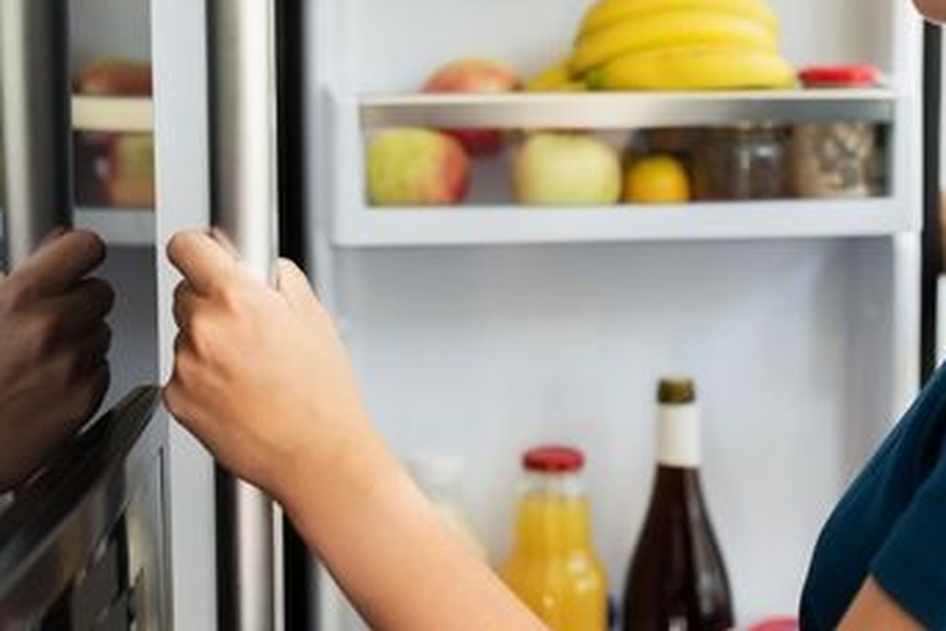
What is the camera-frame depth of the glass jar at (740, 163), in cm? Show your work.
Edge pixels: (692, 163), (788, 163)
Real span across the line of sight: about 5.6 cm
Span in pixels = 788 - 692 = 96 px
Focal length: about 2110 px
Distance = focal length * real span / span in pixels = 2110 * 5.6 / 96 = 123.1 cm
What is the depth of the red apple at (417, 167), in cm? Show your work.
Edge pixels: (364, 167), (470, 167)
Real span across the line of sight: about 6.0 cm
Span in pixels = 470 - 364 = 106 px
Distance = focal length * real span / span in pixels = 2110 * 6.0 / 106 = 119.4 cm
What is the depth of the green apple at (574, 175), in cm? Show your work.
Edge pixels: (512, 170), (622, 170)
Real span across the line of sight: about 6.3 cm
Span in pixels = 622 - 512 = 110 px
Distance = focal length * real span / span in pixels = 2110 * 6.3 / 110 = 120.8 cm
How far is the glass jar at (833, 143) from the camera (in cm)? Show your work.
Edge pixels: (838, 63), (838, 198)
Real span across the line of sight: about 7.9 cm
Span in pixels = 198 - 63 = 135 px
Distance = focal length * real span / span in pixels = 2110 * 7.9 / 135 = 123.5 cm
